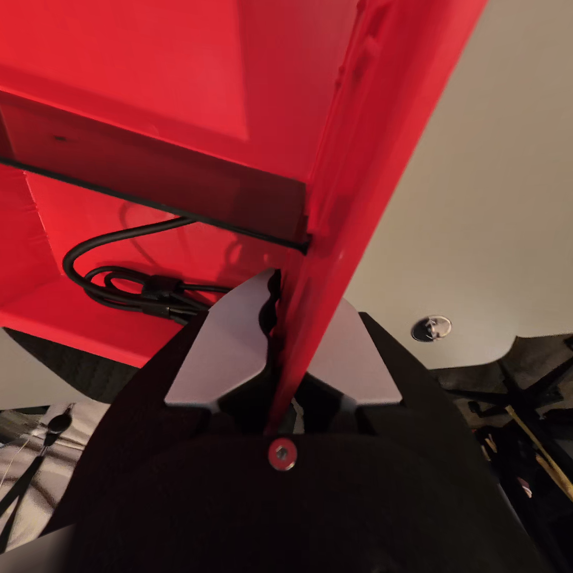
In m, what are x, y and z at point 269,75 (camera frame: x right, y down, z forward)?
(-0.008, -0.097, 0.110)

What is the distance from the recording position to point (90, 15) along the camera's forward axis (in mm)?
106

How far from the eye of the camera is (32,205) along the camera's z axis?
0.166m

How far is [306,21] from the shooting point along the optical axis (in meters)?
0.099

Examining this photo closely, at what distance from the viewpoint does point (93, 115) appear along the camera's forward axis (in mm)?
129

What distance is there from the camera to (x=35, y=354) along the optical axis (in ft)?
0.817

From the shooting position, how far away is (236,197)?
100mm

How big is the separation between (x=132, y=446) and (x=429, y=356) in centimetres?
26.9

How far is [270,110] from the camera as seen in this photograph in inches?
4.63

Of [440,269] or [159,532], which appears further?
[440,269]

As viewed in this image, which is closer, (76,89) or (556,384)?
(76,89)

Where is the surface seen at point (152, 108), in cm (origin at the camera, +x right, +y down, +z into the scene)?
(-6.9, -9.1, 12.3)

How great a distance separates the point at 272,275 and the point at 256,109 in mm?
82

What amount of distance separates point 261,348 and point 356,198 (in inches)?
2.17

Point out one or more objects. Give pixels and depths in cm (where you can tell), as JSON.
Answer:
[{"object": "coiled black cable", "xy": [149, 288]}, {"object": "round cable grommet", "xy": [431, 328]}, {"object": "red bin", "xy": [155, 77], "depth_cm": 11.6}]

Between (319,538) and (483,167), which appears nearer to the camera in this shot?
(319,538)

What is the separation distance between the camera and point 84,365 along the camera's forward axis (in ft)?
0.840

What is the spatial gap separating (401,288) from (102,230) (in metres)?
0.234
